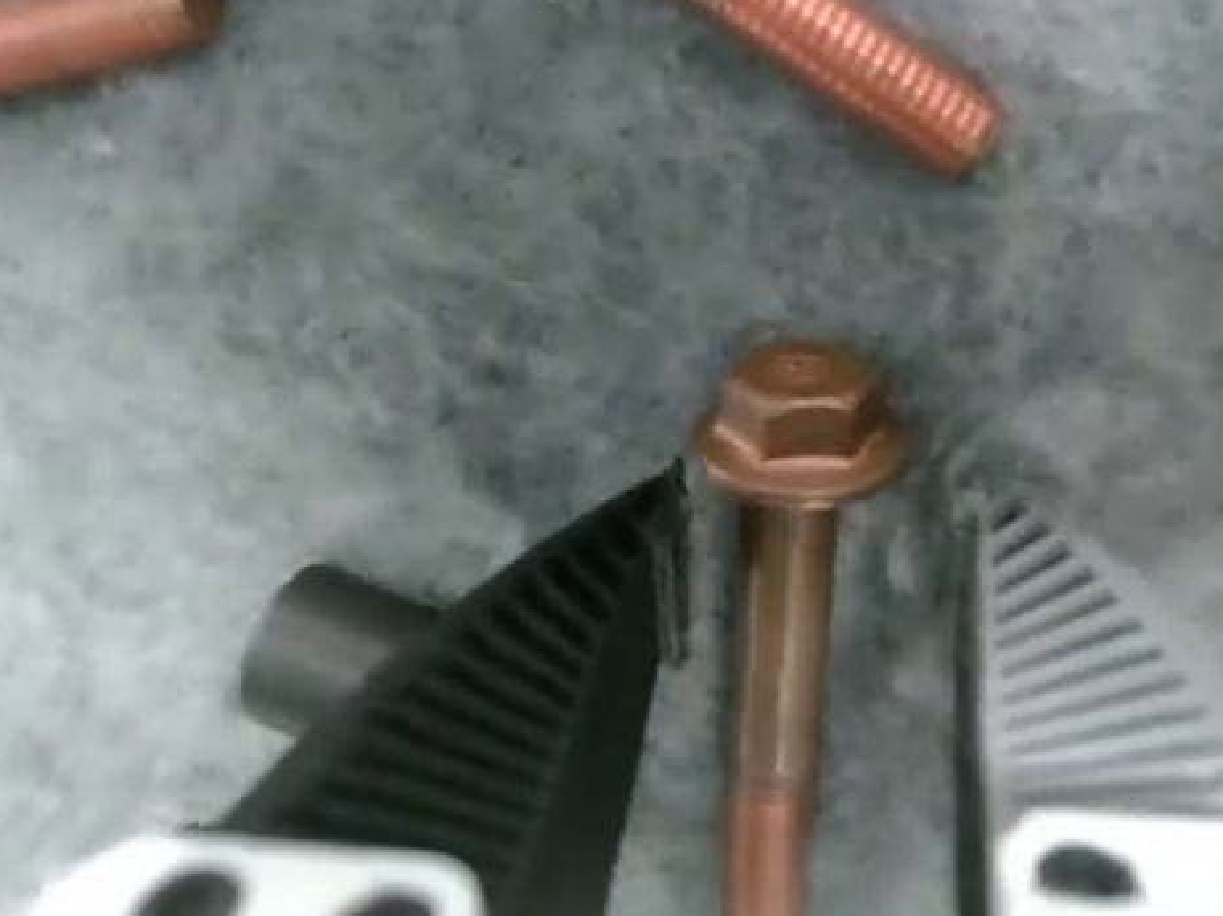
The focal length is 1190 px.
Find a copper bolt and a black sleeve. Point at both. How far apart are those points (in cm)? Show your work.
Copper bolt: at (790, 599), depth ~ 11.7 cm
Black sleeve: at (326, 634), depth ~ 12.8 cm
Gap across the image ~ 5.0 cm
Depth gap = 12.8 - 11.7 = 1.1 cm
Straight-line distance = sqrt(gap across the image**2 + depth gap**2) = sqrt(5.0**2 + 1.1**2) = 5.1 cm
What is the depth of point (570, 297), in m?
0.12
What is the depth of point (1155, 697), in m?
0.09
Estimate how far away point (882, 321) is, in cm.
11.2
